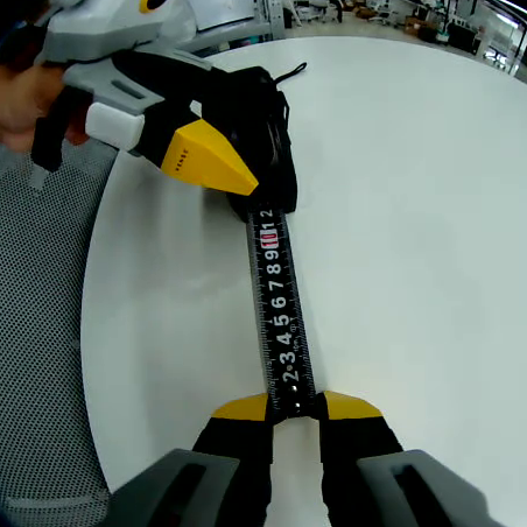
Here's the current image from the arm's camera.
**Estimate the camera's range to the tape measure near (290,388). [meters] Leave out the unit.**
0.112

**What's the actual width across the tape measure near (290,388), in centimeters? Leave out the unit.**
2.3

